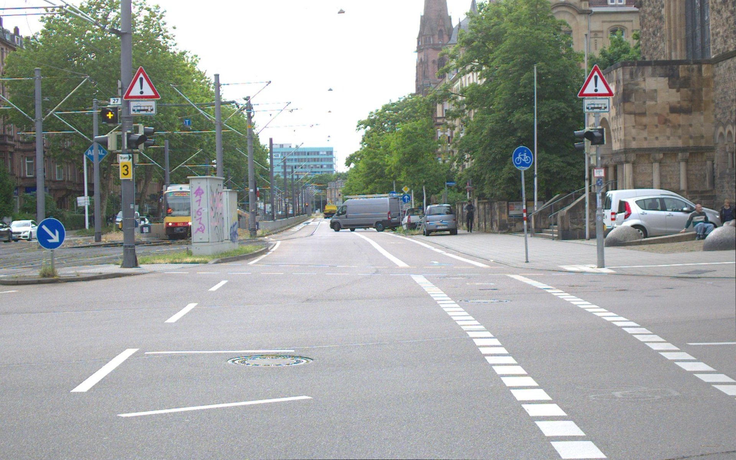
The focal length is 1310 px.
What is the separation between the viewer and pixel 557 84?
220 feet

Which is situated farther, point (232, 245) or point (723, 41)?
point (723, 41)

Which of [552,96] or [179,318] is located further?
[552,96]

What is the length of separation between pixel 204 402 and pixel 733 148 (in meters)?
44.3

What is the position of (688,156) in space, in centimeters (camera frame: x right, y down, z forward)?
(1273, -268, 5184)

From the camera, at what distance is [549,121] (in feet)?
214

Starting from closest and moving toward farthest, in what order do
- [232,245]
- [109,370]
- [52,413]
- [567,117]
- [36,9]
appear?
[52,413]
[109,370]
[36,9]
[232,245]
[567,117]

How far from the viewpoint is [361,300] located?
19.7 meters

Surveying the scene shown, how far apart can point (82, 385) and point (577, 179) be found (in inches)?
2222

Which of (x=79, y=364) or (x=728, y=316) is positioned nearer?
(x=79, y=364)

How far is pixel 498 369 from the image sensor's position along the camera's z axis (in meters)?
11.5

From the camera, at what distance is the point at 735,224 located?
4120 cm

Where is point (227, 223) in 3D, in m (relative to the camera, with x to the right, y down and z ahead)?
(-3.65, -0.06, 34.80)

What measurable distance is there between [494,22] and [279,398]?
208 ft

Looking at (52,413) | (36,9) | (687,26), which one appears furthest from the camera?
(687,26)

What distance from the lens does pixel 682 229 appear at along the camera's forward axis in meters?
43.5

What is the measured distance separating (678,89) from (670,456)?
149ft

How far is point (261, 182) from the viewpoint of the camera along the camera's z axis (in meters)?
70.5

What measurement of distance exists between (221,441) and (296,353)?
4520mm

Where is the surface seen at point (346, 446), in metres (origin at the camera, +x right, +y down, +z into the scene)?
(-0.12, 1.35, 8.04)

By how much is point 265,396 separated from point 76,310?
8959 mm

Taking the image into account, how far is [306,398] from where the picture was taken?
999 centimetres

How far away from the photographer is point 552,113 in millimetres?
65519
